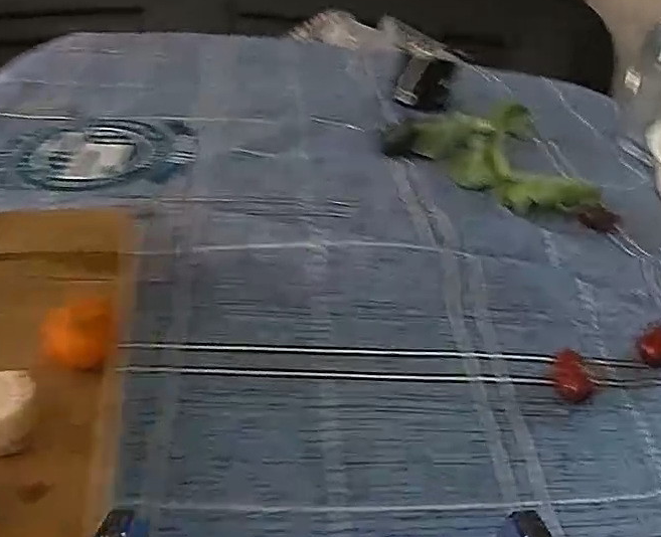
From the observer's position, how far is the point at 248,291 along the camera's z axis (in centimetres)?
32.0

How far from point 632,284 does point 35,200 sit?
1.289 feet

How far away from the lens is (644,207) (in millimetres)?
469

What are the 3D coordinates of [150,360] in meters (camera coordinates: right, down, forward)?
(-0.082, 0.041, 0.272)

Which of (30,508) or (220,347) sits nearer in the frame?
(30,508)

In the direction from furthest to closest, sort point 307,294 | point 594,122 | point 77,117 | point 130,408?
1. point 594,122
2. point 77,117
3. point 307,294
4. point 130,408

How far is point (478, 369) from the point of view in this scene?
0.293 metres

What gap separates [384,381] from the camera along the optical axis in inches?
11.00

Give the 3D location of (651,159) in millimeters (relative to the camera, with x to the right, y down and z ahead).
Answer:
(322, -119, 562)

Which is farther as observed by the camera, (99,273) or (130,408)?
(99,273)

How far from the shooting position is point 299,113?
532 mm

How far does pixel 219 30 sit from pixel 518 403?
1.230 m

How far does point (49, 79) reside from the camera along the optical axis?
55.4cm

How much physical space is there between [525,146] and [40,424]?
467 millimetres

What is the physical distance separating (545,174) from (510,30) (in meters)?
0.992

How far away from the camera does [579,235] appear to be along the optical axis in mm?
412

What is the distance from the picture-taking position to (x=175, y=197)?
0.393m

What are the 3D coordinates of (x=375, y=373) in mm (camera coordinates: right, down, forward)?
(21, 48, 283)

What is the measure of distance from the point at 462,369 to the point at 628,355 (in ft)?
0.350

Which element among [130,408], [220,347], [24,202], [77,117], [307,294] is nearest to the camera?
[130,408]

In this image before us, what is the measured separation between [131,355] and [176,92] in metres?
0.348

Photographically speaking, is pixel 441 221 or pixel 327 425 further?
pixel 441 221

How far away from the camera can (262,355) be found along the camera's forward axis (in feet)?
0.931
